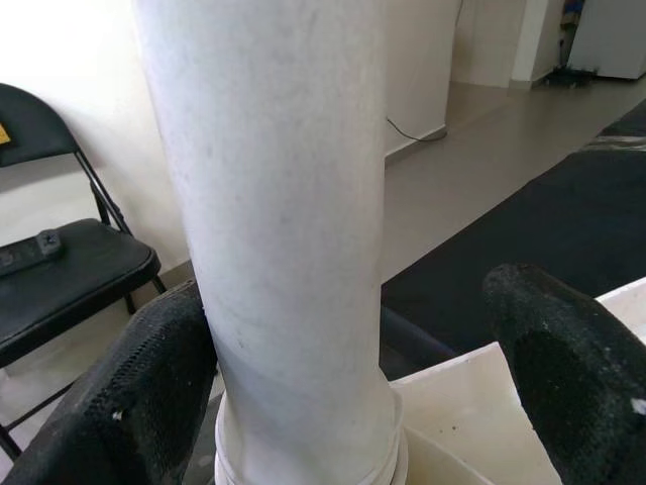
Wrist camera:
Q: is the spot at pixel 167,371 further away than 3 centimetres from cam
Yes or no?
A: yes
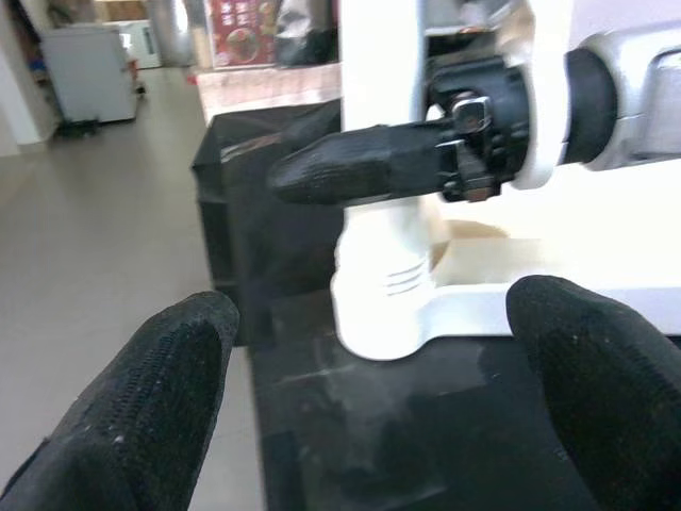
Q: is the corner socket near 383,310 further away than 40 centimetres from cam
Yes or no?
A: no
